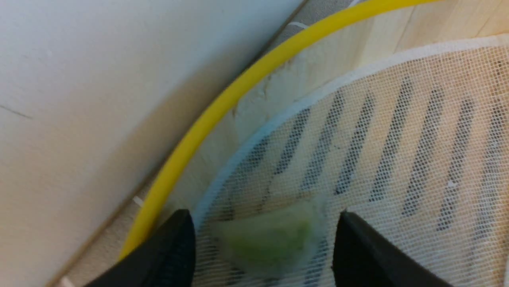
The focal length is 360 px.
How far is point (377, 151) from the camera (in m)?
0.161
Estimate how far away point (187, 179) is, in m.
0.129
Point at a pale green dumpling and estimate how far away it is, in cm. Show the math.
Pixel: (267, 242)
Endpoints: (222, 256), (325, 229)
Size in pixels = sqrt((325 - 222)^2 + (256 - 229)^2) = 106 px
Physical size: about 4.3 cm
Distance from the camera = focal length * physical size / size in pixels = 360 * 4.3 / 106 = 14.6 cm
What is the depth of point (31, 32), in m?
0.107
